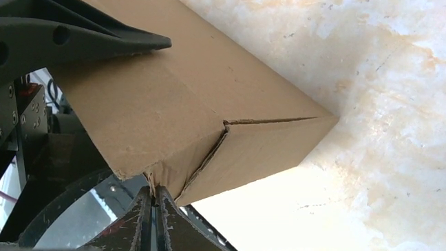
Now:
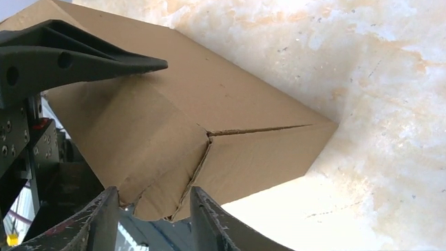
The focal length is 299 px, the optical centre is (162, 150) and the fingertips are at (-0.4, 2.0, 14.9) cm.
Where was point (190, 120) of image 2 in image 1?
[205, 105]
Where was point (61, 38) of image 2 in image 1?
[55, 7]
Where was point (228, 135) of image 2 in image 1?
[242, 124]
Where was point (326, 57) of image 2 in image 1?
[334, 47]
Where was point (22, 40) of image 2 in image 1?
[11, 9]
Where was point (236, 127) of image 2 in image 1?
[249, 116]
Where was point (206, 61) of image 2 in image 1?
[211, 41]
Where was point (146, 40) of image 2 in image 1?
[149, 10]
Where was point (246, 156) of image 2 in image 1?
[257, 147]
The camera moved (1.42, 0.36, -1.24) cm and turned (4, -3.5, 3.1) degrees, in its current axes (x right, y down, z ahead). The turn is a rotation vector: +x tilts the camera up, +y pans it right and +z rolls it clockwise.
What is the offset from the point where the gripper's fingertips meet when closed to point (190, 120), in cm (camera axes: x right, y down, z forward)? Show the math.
Same point in image 1: (205, 105)
Lens distortion: small
Corrected for the turn = (205, 105) rotated by (-4, 3.5, -3.1) degrees = (221, 123)
Disparity in x = 221 − 190 = 31 px
Pixels from centre = 221 − 162 = 59 px
Depth = (focal length × move right − pixels from centre × move ahead) / disparity = (299 × 1.42 − 59 × (-1.24)) / 31 = (424.58 − (-73.16)) / 31 = 497.74 / 31 = 16.1 cm
Right of the camera = (x − centre x) × depth / focal length = (190 − 162) × 16.1 / 299 = 1.5 cm
Down from the camera = (y − centre y) × depth / focal length = (120 − 150) × 16.1 / 299 = -1.6 cm
From the fingertips = (right, down, depth) − fingertips = (1.5, -1.6, 16.1) − (-0.4, 2.0, 14.9) = (1.9, -3.6, 1.2) cm
Is that point where the fingertips would close? no
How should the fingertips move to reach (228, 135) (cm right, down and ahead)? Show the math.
Same point in image 1: (242, 124)
Lens distortion: small
Corrected for the turn = (242, 124) rotated by (-4, 3.5, -3.1) degrees = (261, 140)
Disparity in x = 261 − 228 = 33 px
Pixels from centre = 261 − 162 = 99 px
Depth = (focal length × move right − pixels from centre × move ahead) / disparity = (299 × 1.42 − 99 × (-1.24)) / 33 = (424.58 − (-122.76)) / 33 = 547.34 / 33 = 16.6 cm
Right of the camera = (x − centre x) × depth / focal length = (228 − 162) × 16.6 / 299 = 3.7 cm
Down from the camera = (y − centre y) × depth / focal length = (135 − 150) × 16.6 / 299 = -0.8 cm
From the fingertips = (right, down, depth) − fingertips = (3.7, -0.8, 16.6) − (-0.4, 2.0, 14.9) = (4.1, -2.8, 1.7) cm
Is that point where the fingertips would close? no
